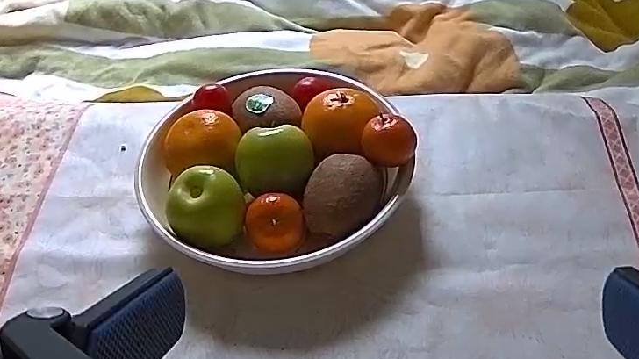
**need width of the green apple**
~55 mm

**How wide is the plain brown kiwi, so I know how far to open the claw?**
~59 mm

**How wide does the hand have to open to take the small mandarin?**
~38 mm

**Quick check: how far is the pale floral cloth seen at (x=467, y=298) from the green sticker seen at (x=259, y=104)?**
~208 mm

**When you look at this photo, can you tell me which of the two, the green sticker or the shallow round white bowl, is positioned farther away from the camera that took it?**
the green sticker

